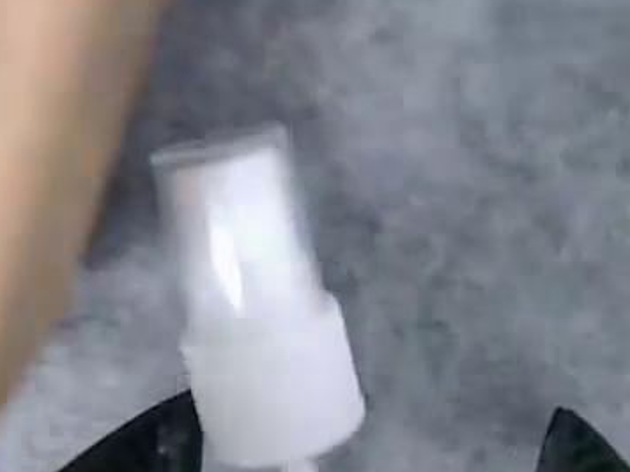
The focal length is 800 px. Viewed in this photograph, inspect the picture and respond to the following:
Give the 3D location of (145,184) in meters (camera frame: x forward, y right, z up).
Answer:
(0.114, -0.024, 0.007)

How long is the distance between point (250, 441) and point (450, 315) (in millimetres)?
36

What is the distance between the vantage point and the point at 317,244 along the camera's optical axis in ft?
0.38

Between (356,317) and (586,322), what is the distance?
0.04 m

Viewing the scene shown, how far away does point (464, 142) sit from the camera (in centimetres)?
11.6

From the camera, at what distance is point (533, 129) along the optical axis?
11.6 centimetres

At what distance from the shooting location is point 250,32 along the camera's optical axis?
11.0 cm

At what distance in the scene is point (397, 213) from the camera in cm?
11.7

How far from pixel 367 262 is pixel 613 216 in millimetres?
36

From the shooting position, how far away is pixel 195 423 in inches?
4.75

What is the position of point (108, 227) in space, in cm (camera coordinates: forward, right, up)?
(11.5, -3.0, 0.1)

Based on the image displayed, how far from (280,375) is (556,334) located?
0.04 metres

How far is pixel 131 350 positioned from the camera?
120mm

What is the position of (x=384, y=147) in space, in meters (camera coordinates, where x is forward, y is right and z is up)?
(0.115, 0.010, 0.012)

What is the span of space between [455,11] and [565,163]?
2.7cm

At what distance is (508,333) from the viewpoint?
0.12 m

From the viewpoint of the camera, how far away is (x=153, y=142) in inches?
4.44

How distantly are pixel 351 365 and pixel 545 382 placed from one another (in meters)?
0.03
